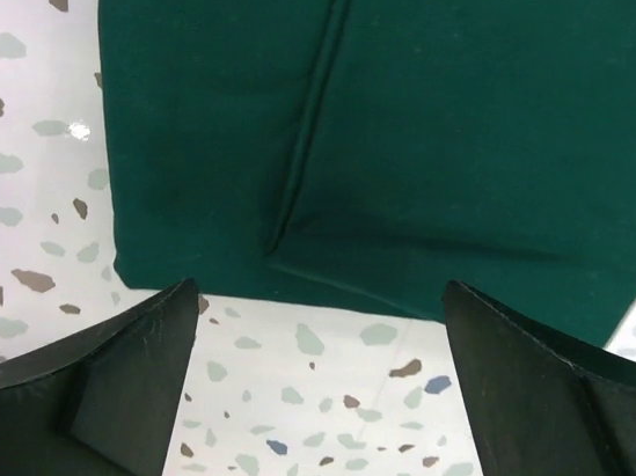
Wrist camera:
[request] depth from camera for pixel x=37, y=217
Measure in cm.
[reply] Close to 21.6 cm.
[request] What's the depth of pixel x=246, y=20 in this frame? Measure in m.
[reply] The camera is 0.162 m from pixel x=246, y=20.
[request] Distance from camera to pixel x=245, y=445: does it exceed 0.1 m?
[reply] Yep.
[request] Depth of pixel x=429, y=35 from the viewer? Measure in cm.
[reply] Close to 16.2 cm.
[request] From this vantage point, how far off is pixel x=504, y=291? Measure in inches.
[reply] 7.9 in from the camera.
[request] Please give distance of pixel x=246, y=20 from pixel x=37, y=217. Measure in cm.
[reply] I'd say 13.8 cm.
